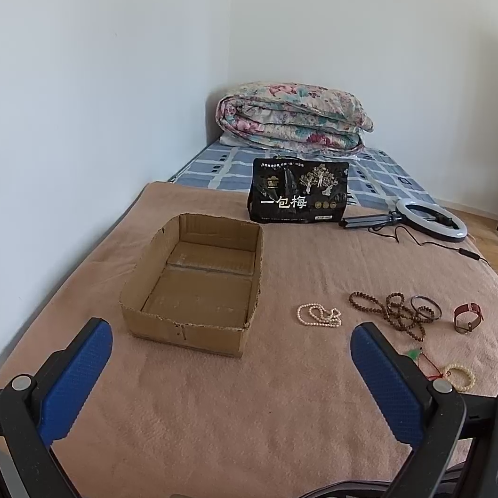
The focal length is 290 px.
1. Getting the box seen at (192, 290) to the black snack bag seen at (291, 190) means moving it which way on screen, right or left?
Right.
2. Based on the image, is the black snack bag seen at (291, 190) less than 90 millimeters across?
Nope.
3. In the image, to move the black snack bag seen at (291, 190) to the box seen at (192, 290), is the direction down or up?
Down.
